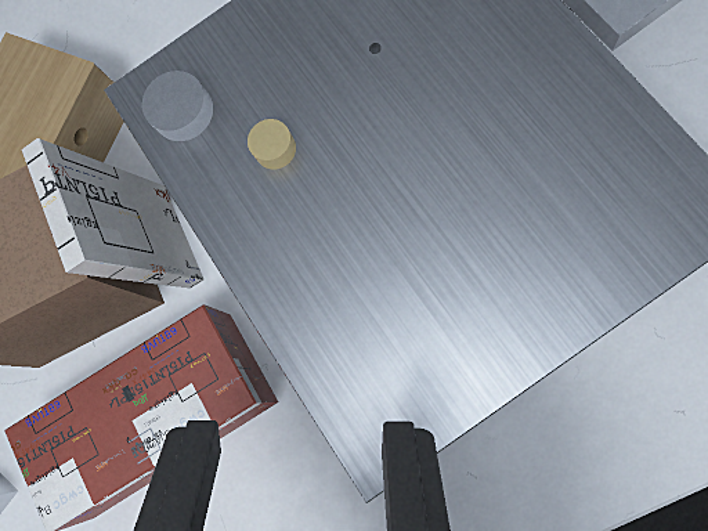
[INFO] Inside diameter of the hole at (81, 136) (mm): 9
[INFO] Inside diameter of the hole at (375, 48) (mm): 5
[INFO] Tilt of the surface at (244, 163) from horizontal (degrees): 0
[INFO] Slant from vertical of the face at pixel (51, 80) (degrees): 90
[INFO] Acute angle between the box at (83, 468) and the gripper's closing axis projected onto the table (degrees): 32
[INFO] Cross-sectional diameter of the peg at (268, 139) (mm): 16
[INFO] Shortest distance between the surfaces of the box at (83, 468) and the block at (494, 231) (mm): 20
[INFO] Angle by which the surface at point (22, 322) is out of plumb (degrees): 0
